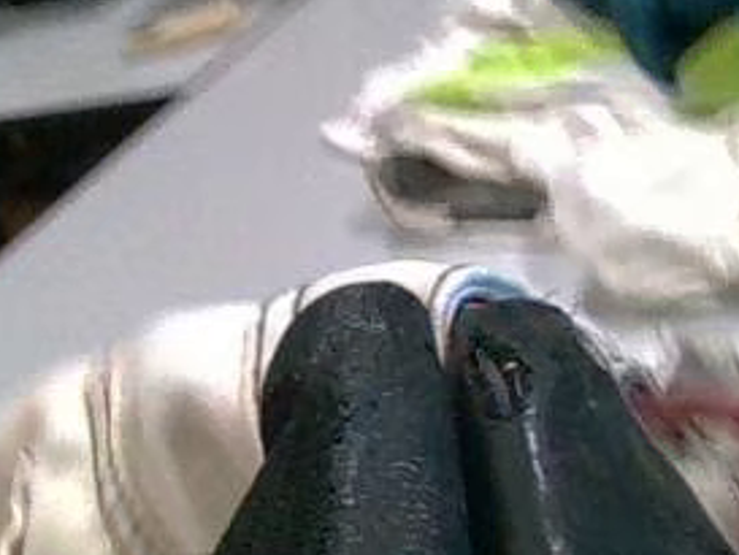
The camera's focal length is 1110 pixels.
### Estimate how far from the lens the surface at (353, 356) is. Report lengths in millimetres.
That's 80 mm.

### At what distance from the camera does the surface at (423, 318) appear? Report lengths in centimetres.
I'd estimate 9.2 cm.

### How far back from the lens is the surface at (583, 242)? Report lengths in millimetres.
507 mm.

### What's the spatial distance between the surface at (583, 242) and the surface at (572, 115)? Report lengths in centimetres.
Best guess: 10.5 cm.

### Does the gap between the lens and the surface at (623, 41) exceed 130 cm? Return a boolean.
false

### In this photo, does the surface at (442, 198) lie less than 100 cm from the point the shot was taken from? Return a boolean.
true

